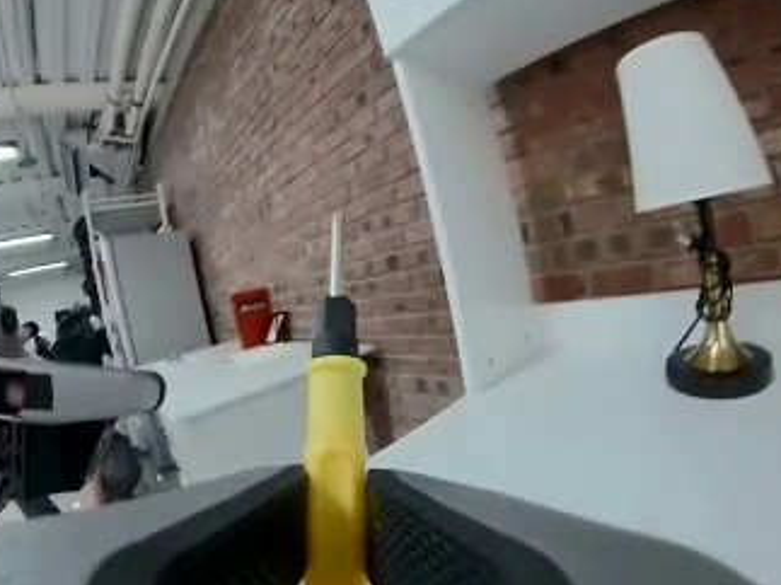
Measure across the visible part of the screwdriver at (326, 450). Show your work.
Actual size ≈ 1.9 cm
Opposite edges: (305, 450), (366, 450)
Size in the image = 366 - 305 = 61 px
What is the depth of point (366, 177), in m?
1.016
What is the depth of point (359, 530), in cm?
10.0
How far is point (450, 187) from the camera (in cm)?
51.1
